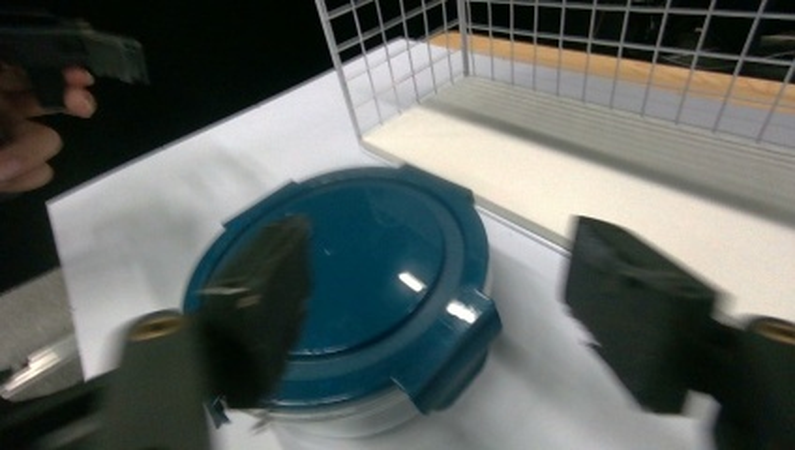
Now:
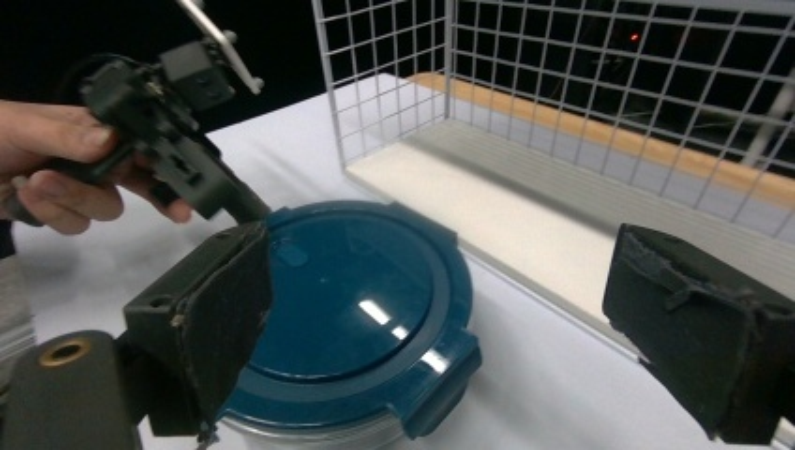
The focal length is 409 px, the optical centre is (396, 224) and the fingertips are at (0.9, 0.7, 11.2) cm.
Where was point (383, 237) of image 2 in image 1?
[394, 201]
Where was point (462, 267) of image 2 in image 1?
[477, 224]
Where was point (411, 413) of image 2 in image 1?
[419, 387]
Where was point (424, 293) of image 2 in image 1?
[436, 255]
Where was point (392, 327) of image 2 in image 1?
[402, 293]
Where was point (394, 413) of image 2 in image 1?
[401, 388]
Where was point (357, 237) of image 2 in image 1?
[364, 203]
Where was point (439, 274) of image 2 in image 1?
[452, 234]
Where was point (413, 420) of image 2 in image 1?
[425, 393]
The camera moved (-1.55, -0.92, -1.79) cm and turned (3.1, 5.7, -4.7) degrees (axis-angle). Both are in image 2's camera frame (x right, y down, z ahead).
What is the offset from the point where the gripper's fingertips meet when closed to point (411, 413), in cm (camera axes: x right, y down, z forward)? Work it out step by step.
Same point in image 1: (419, 387)
Lens distortion: small
Without the rotation = (419, 387) rotated by (-3.1, -5.7, 4.7) degrees = (364, 413)
Parallax in x = 364 - 411 = -47 px
Pixels from centre = 364 - 396 = -32 px
Depth = (focal length * move right - pixels from centre * move ahead) / parallax = (409 * (-1.55) - (-32) * (-1.79)) / (-47) = (-633.95 - 57.28) / (-47) = -691.23 / (-47) = 14.7 cm
Right of the camera = (x - centre x) * depth / focal length = (411 - 396) * 14.7 / 409 = 0.5 cm
Down from the camera = (y - centre y) * depth / focal length = (413 - 224) * 14.7 / 409 = 6.8 cm
From the fingertips = (right, down, depth) - fingertips = (0.5, 6.8, 14.7) - (0.9, 0.7, 11.2) = (-0.4, 6.1, 3.5) cm
Is that point where the fingertips would close? no
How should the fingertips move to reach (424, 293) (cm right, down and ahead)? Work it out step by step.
Same point in image 1: (436, 255)
Lens distortion: small
Without the rotation = (436, 255) rotated by (-3.1, -5.7, 4.7) degrees = (392, 279)
Parallax in x = 392 - 424 = -32 px
Pixels from centre = 392 - 396 = -4 px
Depth = (focal length * move right - pixels from centre * move ahead) / parallax = (409 * (-1.55) - (-4) * (-1.79)) / (-32) = (-633.95 - 7.16) / (-32) = -641.11 / (-32) = 20.0 cm
Right of the camera = (x - centre x) * depth / focal length = (424 - 396) * 20.0 / 409 = 1.4 cm
Down from the camera = (y - centre y) * depth / focal length = (293 - 224) * 20.0 / 409 = 3.4 cm
From the fingertips = (right, down, depth) - fingertips = (1.4, 3.4, 20.0) - (0.9, 0.7, 11.2) = (0.5, 2.7, 8.8) cm
Is that point where the fingertips would close? no
